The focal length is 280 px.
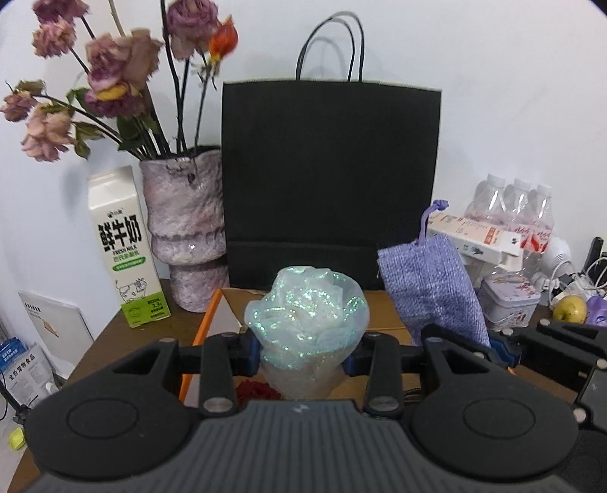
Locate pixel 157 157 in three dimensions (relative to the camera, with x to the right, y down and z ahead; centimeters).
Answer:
(-18.2, -12.0, 30.9)

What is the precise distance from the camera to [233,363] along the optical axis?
9.3cm

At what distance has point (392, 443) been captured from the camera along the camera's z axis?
4.6cm

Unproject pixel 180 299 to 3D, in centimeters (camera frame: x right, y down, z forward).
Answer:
(-19.2, 7.3, 41.5)

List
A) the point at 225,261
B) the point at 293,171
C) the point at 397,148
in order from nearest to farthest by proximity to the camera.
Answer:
the point at 397,148, the point at 293,171, the point at 225,261

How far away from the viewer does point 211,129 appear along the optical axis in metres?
0.397

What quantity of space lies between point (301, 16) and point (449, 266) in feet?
1.327

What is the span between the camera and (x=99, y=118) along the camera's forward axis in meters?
0.290

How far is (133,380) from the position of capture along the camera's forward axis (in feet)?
0.204

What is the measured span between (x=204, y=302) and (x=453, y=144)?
1.519 feet

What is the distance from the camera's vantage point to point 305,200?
0.329 m

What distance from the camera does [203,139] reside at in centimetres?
40.4

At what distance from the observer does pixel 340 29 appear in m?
0.316

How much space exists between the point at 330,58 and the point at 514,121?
325 mm

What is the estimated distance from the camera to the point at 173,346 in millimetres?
89

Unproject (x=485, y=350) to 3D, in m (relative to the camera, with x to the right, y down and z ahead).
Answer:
(0.089, 0.047, 0.111)

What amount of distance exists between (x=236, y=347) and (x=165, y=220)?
292 millimetres

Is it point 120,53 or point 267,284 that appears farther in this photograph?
point 267,284

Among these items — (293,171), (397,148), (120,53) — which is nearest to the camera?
(120,53)

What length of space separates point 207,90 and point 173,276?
0.292 meters

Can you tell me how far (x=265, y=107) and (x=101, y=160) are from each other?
1.243ft

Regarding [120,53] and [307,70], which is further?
[307,70]
